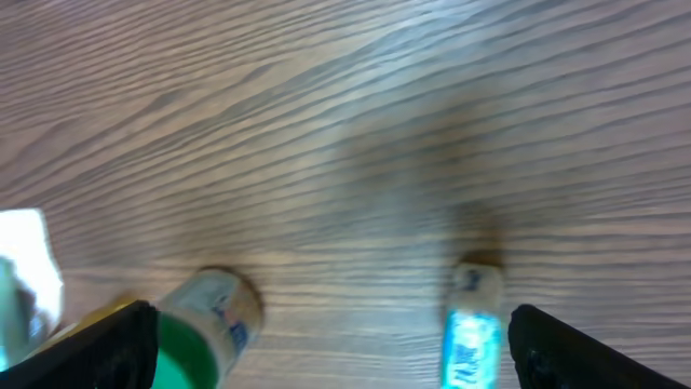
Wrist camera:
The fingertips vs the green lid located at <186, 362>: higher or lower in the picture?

Higher.

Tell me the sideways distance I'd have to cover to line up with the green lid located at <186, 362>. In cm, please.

8.6 cm left.

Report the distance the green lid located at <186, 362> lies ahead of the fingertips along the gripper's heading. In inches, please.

2.4 in.

